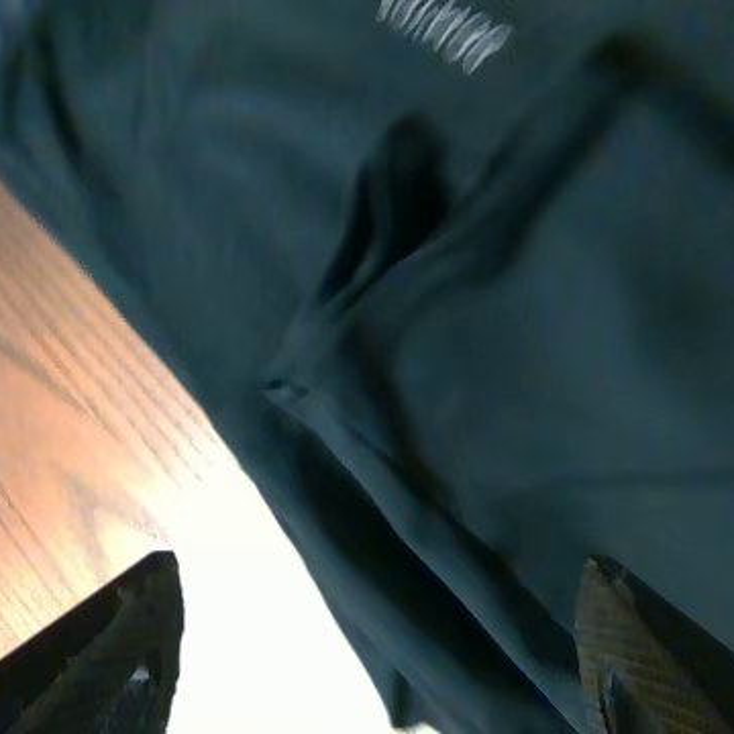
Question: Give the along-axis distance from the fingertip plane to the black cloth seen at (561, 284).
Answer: 10.4 cm

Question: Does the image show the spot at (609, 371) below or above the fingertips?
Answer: above

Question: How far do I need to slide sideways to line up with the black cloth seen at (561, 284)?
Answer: right 4.9 cm

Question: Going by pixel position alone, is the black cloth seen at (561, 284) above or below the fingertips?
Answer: above

